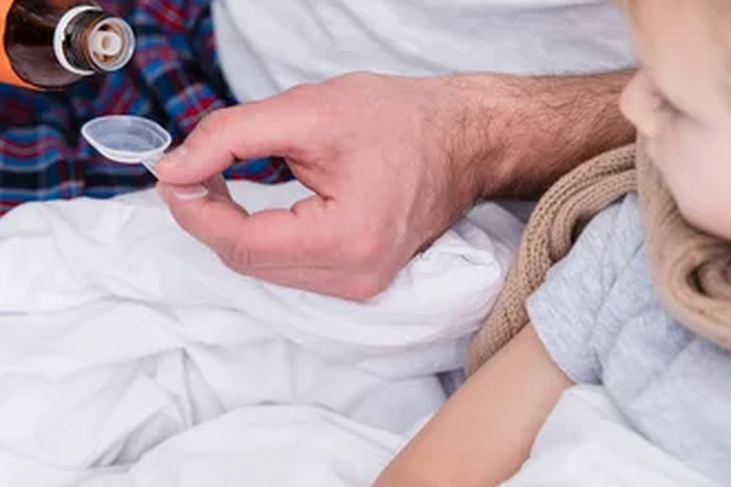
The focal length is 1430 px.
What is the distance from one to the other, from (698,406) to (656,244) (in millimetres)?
99

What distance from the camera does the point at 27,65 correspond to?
1.06 metres

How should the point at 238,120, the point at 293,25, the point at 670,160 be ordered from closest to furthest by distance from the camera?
the point at 670,160
the point at 238,120
the point at 293,25

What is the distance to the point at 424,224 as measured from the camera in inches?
41.2

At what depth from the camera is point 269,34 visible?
1276 mm

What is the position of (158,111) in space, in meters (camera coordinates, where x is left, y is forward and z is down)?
(0.19, 1.30, -0.12)

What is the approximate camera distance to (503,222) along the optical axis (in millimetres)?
1160

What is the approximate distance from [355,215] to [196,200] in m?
0.11

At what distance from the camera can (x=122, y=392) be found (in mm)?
1094

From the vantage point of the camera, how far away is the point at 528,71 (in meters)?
1.21

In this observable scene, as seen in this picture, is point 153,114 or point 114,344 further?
point 153,114

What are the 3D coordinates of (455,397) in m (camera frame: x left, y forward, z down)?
(-0.06, 0.98, 0.11)

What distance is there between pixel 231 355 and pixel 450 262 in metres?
0.19

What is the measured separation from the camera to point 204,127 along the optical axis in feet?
3.18

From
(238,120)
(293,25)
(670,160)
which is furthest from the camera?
(293,25)

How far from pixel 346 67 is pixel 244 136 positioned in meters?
0.29

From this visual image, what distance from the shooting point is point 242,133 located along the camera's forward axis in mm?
960

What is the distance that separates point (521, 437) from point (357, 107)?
26 centimetres

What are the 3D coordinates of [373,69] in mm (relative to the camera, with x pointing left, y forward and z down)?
(-7, 1235, -151)

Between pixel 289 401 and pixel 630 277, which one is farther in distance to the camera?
pixel 289 401

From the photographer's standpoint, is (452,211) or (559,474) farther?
(452,211)

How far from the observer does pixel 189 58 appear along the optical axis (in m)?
1.34

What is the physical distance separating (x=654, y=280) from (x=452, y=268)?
23 centimetres
